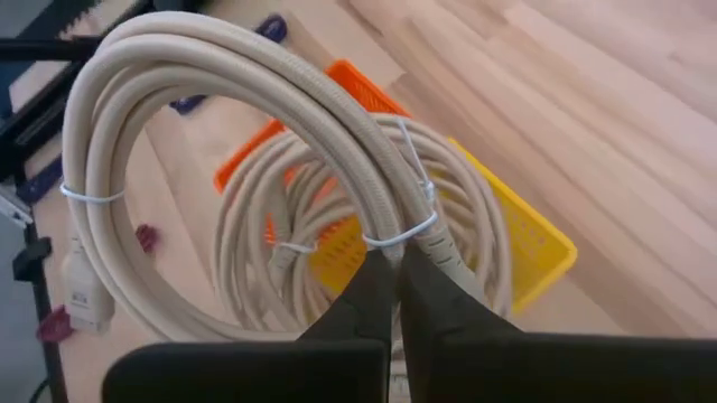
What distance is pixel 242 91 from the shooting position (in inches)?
3.90

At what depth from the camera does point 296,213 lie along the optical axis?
20.9cm

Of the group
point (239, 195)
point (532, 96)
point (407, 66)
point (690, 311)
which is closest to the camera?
point (239, 195)

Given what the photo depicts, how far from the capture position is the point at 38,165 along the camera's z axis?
50.4 centimetres

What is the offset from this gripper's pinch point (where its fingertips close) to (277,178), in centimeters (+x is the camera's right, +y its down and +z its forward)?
(-4.9, -3.1, 7.2)

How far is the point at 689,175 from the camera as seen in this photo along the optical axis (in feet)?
0.806

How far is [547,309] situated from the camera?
249 mm

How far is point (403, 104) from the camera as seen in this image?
1.105 ft

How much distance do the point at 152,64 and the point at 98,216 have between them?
58mm

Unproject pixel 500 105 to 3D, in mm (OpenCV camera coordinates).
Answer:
(122, -82, 306)

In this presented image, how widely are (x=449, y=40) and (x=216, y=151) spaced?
26.6 cm

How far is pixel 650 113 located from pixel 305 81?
28.8 centimetres

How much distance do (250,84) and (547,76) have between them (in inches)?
11.27

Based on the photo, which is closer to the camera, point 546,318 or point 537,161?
point 546,318

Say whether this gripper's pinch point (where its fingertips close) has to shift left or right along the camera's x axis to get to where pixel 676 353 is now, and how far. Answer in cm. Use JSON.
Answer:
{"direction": "right", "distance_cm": 2.1}

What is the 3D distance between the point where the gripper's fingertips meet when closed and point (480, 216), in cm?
9.0

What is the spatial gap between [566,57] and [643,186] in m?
0.122

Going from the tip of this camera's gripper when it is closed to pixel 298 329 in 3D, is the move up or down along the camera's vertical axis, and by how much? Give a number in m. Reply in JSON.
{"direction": "down", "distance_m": 0.042}

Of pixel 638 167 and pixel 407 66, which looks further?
pixel 407 66

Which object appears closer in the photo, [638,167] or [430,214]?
[430,214]

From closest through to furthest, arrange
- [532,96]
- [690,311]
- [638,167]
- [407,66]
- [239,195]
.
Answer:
[239,195] < [690,311] < [638,167] < [532,96] < [407,66]

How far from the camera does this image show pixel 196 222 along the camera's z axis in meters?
0.377

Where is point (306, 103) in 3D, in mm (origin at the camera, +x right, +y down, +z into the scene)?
(-13, -27, 97)

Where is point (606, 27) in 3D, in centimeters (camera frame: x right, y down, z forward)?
(20.7, -14.4, 29.5)

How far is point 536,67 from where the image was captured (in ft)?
1.002

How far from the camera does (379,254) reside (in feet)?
0.327

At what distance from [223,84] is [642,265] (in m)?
0.277
